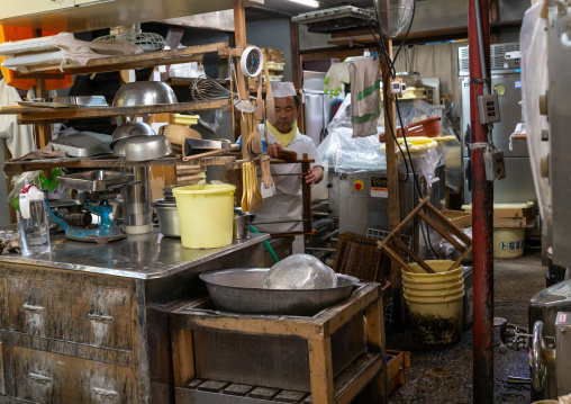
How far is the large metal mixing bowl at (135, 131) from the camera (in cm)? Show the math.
Edge pixels: (109, 146), (153, 130)
Real size ≈ 29.5 cm
Apparent size = sqrt((153 - 109)^2 + (146 - 130)^2) = 47 px
Focal length ≈ 600 px
Distance from the camera = focal length * real size / apparent size = 600 * 29.5 / 47 = 376.6 cm
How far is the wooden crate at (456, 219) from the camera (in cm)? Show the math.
Edge pixels: (442, 212), (471, 214)
Real size ≈ 32.1 cm
Apparent size = sqrt((471 - 442)^2 + (214 - 212)^2) = 29 px
Distance from the camera = focal length * real size / apparent size = 600 * 32.1 / 29 = 664.1 cm
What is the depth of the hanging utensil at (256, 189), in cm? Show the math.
Edge pixels: (255, 165), (253, 212)
Real size ≈ 25.8 cm
Apparent size = sqrt((255 - 253)^2 + (212 - 165)^2) = 47 px
Distance from the camera = focal length * real size / apparent size = 600 * 25.8 / 47 = 329.4 cm
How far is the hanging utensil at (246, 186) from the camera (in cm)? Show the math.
Edge pixels: (246, 161), (245, 211)
Real size ≈ 27.1 cm
Apparent size = sqrt((246 - 245)^2 + (211 - 161)^2) = 50 px
Distance from the camera = focal length * real size / apparent size = 600 * 27.1 / 50 = 325.2 cm
